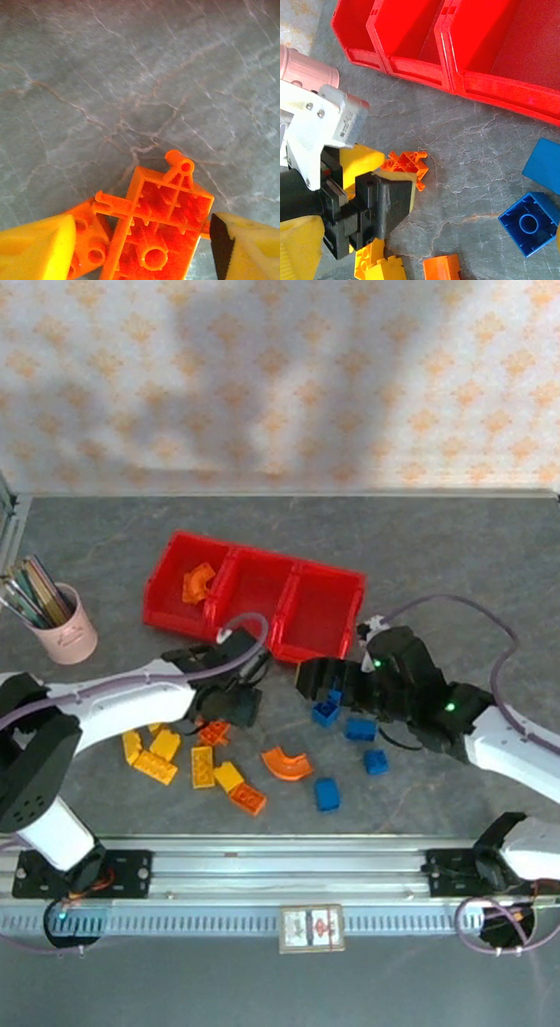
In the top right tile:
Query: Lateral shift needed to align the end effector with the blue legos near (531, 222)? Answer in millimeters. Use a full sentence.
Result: Seen from the wrist camera, the blue legos near (531, 222) is offset from the fingertips by 65 mm to the right.
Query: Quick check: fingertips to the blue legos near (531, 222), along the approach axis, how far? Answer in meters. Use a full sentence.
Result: In the pointing direction, the distance still to close between the jaws and the blue legos near (531, 222) is 0.054 m.
